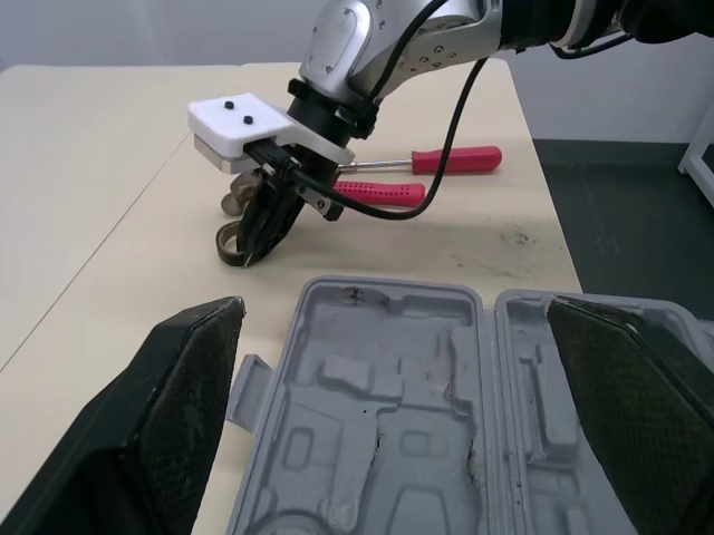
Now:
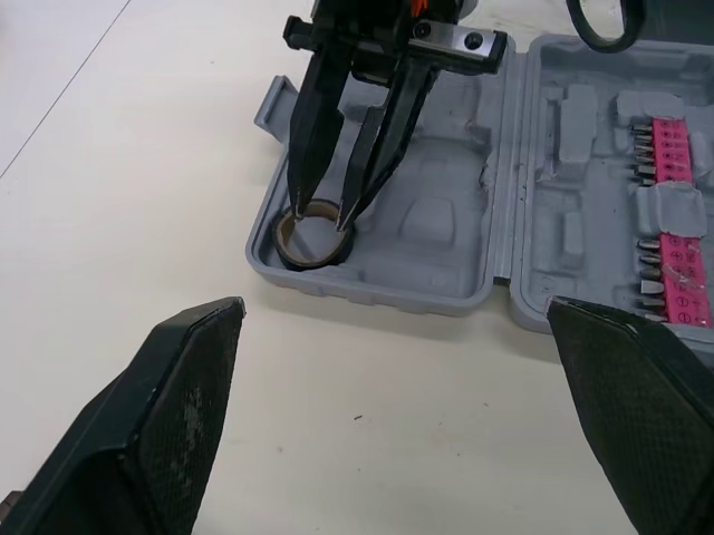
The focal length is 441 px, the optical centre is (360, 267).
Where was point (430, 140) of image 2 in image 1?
[409, 410]
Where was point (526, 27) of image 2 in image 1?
[485, 268]
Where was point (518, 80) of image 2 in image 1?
[490, 342]
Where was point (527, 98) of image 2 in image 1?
[502, 363]
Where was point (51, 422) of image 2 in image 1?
out of view
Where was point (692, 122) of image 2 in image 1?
hidden
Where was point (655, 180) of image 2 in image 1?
hidden
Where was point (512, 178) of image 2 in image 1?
[503, 467]
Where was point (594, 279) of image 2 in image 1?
out of view
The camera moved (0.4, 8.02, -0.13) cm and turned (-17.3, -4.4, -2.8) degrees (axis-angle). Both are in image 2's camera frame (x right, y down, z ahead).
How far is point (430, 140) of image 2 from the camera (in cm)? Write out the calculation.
Match in image 1: (409, 410)
Lens distortion: small
Corrected for the turn = (409, 410) rotated by (17.3, 4.4, 2.8) degrees = (437, 276)
Shift in y = 276 - 140 = 136 px
Pixels from centre = 276 - 267 = 9 px
Depth = (focal length * move down - pixels from centre * move ahead) / shift = (441 * 8.02 - 9 * (-0.13)) / 136 = (3536.82 - (-1.17)) / 136 = 3537.99 / 136 = 26.0 cm
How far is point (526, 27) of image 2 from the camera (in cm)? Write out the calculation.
Match in image 1: (485, 268)
Lens distortion: small
Corrected for the turn = (485, 268) rotated by (17.3, 4.4, 2.8) degrees = (533, 137)
Shift in y = 137 - 27 = 110 px
Pixels from centre = 137 - 267 = -130 px
Depth = (focal length * move down - pixels from centre * move ahead) / shift = (441 * 8.02 - (-130) * (-0.13)) / 110 = (3536.82 - 16.9) / 110 = 3519.92 / 110 = 32.0 cm
